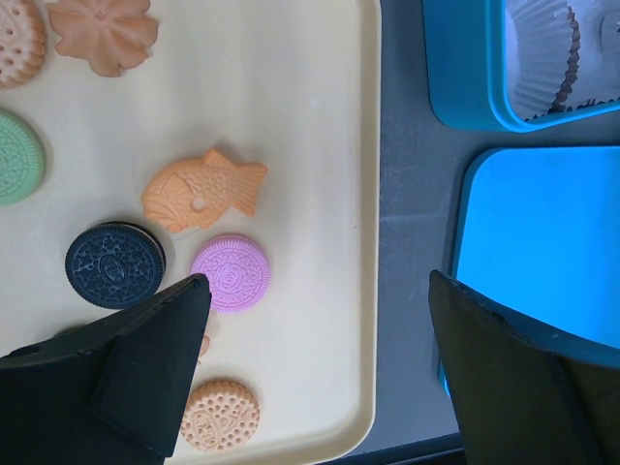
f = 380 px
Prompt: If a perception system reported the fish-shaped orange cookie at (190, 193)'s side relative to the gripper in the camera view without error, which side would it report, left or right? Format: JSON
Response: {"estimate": "left"}

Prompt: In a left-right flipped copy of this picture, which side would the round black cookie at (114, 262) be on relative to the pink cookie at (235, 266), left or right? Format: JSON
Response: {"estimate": "right"}

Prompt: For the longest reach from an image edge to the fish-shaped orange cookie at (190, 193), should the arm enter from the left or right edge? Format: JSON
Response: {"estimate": "right"}

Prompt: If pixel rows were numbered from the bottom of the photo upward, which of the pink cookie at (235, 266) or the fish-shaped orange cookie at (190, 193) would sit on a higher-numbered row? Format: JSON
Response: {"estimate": "the fish-shaped orange cookie"}

